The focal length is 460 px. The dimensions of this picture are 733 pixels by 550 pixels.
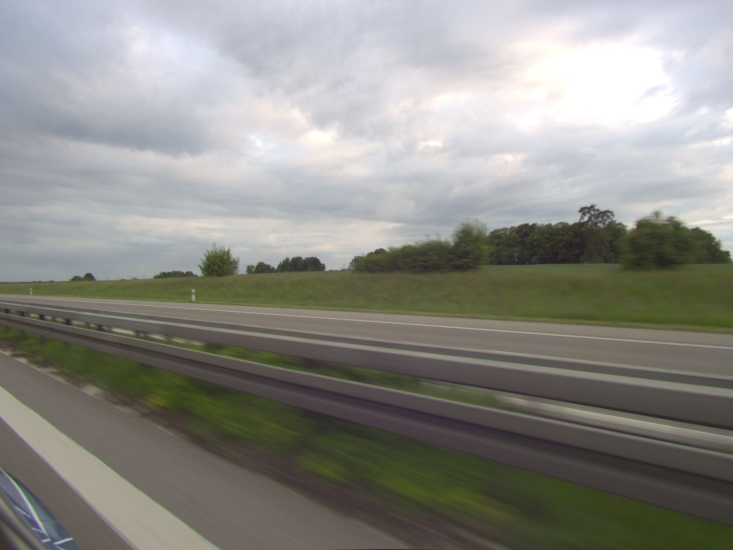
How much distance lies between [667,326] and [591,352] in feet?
22.4

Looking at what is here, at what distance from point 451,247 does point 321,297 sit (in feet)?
36.1

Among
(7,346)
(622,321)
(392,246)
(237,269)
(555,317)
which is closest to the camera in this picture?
(7,346)

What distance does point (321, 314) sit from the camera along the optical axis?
78.5 ft

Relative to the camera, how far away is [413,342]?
42.4ft

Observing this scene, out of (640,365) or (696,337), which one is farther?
(696,337)

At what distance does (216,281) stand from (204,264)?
946 centimetres

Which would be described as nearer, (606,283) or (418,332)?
(418,332)

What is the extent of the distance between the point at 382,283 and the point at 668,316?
20026 millimetres

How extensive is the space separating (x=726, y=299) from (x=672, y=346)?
966 cm

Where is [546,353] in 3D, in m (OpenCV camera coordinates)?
(4.25, 1.79, 10.57)

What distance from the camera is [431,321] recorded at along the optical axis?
19.4 meters

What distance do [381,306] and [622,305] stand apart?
13.0m

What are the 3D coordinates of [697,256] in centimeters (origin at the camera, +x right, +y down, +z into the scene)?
(1840, -99, 2454)

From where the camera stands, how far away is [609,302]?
65.9ft

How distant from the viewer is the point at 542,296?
23.8 m

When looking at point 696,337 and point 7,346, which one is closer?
point 7,346

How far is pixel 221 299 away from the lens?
4203cm

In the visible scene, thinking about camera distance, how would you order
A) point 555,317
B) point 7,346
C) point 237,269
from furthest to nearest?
point 237,269 > point 555,317 > point 7,346

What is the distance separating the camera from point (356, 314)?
77.2ft

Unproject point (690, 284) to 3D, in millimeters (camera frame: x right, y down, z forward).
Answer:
(14940, 442, 20376)

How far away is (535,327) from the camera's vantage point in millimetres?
15921

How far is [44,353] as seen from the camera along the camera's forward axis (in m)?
10.1
